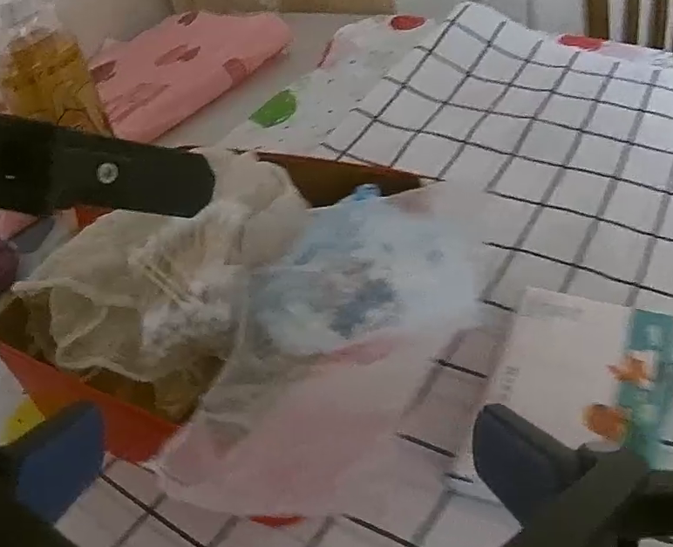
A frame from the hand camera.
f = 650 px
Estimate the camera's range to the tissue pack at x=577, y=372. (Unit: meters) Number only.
0.28
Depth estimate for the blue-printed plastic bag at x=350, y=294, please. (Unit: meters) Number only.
0.28
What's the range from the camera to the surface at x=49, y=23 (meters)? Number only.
0.40
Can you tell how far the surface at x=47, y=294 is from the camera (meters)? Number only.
0.32
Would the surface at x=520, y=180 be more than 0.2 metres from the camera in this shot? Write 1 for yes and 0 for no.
1
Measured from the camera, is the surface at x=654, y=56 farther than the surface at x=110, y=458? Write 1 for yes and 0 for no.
1
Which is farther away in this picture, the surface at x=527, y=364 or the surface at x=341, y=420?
surface at x=527, y=364
